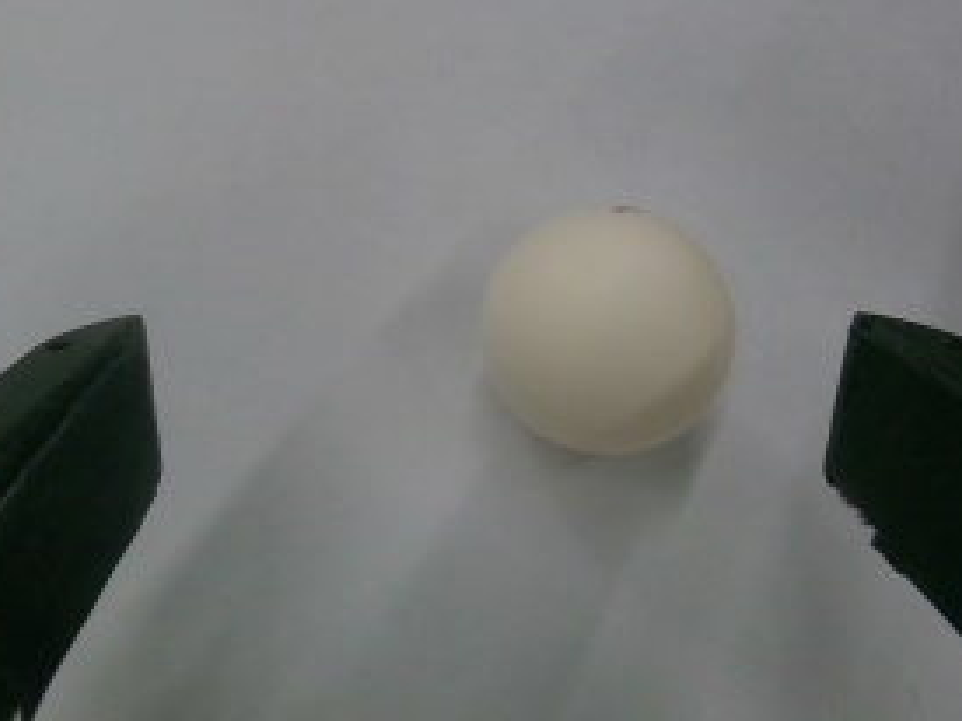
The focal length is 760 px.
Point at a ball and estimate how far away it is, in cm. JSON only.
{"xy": [610, 334], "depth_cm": 10.8}
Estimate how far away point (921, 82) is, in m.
0.22
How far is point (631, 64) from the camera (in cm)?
21.0
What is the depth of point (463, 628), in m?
0.11
